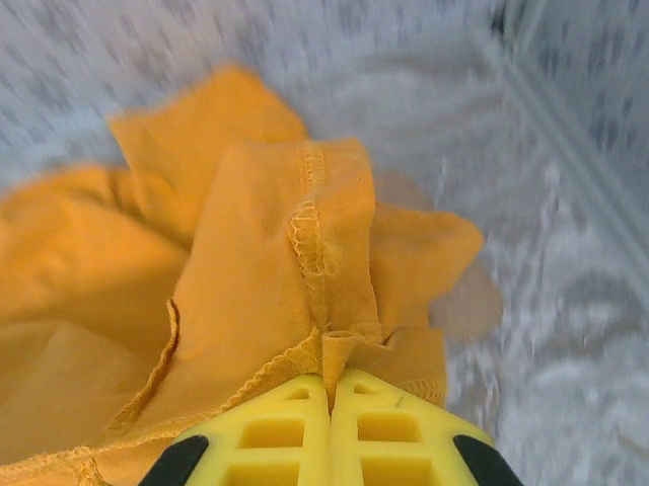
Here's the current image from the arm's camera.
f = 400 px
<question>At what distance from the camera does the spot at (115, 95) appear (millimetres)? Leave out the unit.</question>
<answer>454</answer>
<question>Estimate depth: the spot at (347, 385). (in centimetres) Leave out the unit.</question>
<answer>8.3</answer>
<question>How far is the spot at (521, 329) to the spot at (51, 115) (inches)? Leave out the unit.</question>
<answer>21.3</answer>
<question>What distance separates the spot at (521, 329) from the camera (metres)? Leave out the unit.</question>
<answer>0.310</answer>
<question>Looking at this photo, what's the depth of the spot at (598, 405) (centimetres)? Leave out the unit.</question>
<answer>28.2</answer>
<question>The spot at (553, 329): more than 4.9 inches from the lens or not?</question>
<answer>yes</answer>
